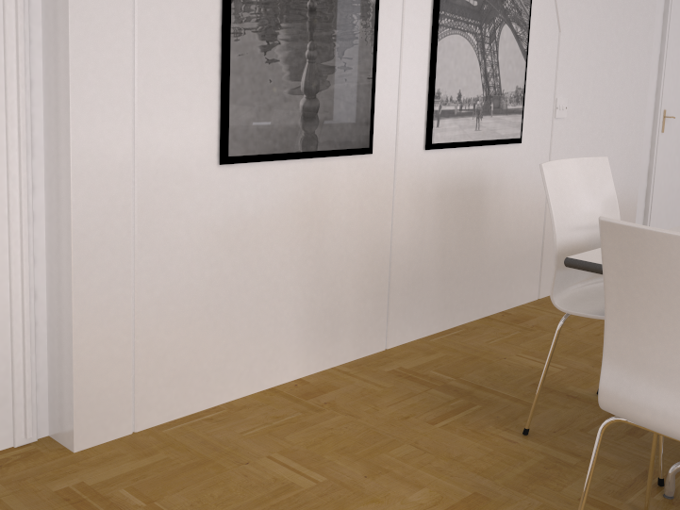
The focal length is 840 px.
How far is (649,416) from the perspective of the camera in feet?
6.11

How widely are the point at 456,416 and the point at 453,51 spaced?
5.26ft

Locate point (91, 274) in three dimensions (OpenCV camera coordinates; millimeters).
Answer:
(-764, 60, 2586)

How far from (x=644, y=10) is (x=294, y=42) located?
2.92 meters

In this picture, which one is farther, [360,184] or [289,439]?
[360,184]

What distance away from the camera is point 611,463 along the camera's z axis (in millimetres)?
2740

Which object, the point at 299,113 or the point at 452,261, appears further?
the point at 452,261

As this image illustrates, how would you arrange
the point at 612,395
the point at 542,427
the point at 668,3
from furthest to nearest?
the point at 668,3 → the point at 542,427 → the point at 612,395

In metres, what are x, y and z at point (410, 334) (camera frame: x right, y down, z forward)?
(0.32, 0.36, 3.84)

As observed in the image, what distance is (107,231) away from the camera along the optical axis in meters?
2.60

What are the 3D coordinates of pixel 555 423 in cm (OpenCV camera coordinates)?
(77, 60, 303)

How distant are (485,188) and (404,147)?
0.68 metres

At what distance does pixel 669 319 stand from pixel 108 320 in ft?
5.50

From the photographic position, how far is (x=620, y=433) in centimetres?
297

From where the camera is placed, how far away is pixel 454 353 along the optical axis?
372 centimetres

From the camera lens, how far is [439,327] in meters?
3.99

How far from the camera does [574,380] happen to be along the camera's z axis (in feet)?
11.3

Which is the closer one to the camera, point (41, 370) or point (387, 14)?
point (41, 370)

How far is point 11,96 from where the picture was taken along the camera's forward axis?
2442 mm

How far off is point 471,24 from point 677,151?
118 inches

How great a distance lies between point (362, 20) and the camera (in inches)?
127

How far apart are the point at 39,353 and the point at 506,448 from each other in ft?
5.09

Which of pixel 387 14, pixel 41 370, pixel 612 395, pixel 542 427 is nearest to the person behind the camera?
pixel 612 395
